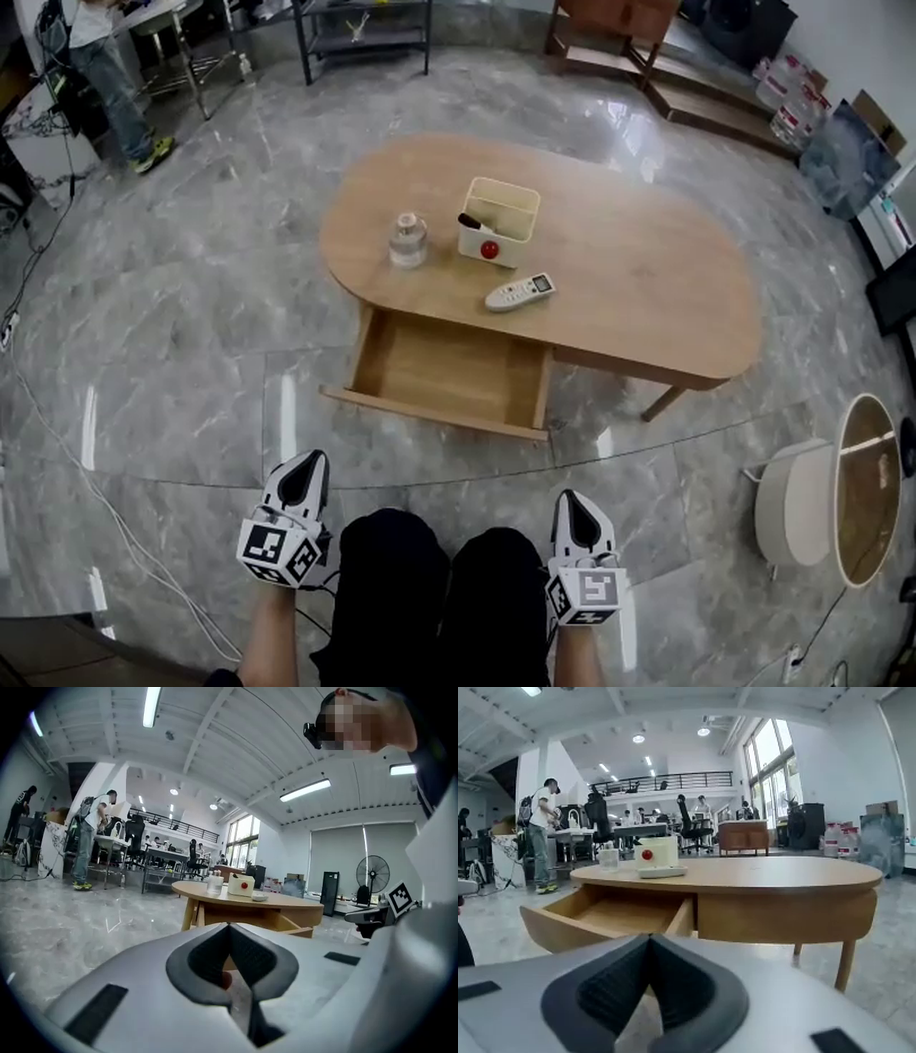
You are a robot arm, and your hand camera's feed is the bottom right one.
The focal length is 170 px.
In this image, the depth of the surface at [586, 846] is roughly 8 ft.
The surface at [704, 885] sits 1 ft from the camera.
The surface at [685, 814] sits 10 ft from the camera.
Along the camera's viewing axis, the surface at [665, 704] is 7 ft out.
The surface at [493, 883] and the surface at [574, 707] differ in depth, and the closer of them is the surface at [574, 707].
